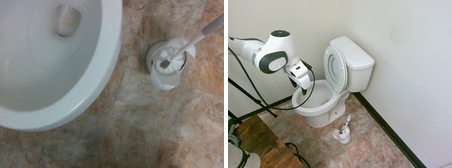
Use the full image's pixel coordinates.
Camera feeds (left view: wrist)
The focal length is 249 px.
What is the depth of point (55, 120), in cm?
50.0
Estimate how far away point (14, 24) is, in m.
0.651
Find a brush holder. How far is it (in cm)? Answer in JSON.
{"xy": [166, 66], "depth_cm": 76.2}
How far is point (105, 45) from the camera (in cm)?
51.2
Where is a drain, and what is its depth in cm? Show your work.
Position in the image: (68, 18)
Edges: (56, 21), (79, 21)
Size in the image = 79 - 56 = 23 px
Actual size ≈ 7.1 cm
Depth = focal length · actual size / size in the image = 249 · 7.1 / 23 = 76.9 cm
